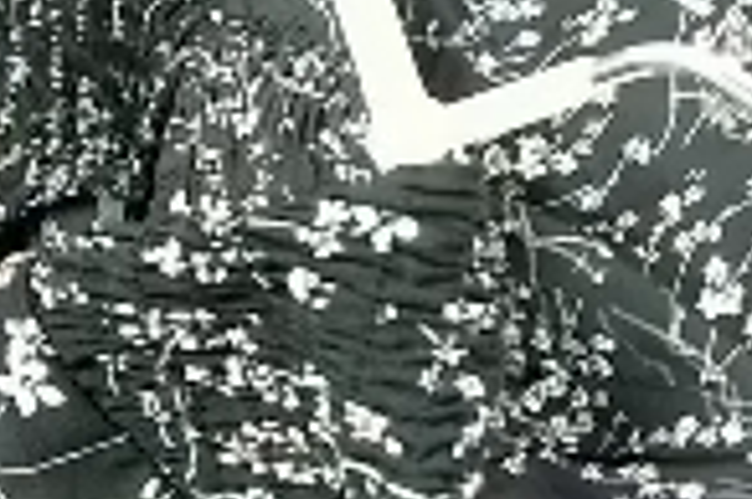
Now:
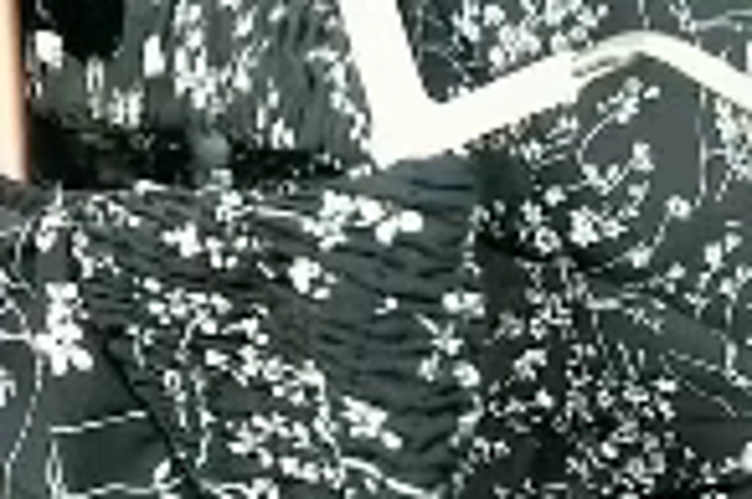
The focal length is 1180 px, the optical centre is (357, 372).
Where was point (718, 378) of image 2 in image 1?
[661, 343]
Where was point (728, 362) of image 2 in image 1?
[674, 327]
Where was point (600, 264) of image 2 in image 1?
[544, 201]
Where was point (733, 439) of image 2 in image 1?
[669, 410]
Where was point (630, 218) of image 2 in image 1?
[583, 155]
